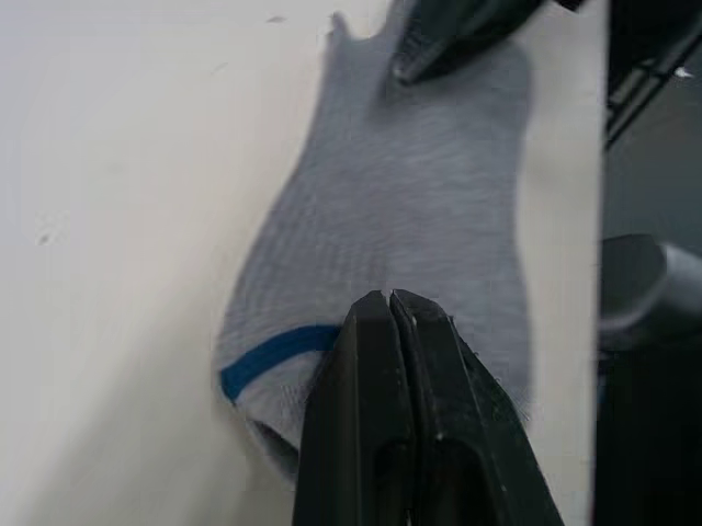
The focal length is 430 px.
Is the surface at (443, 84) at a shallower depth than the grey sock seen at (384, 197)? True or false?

false

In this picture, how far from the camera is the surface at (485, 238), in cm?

about 13.2cm

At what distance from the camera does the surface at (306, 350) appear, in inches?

about 3.7in

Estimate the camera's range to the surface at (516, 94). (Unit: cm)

about 18.2cm

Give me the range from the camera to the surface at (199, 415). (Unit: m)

about 0.100m

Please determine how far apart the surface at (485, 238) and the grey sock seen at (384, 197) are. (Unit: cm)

about 3.3cm

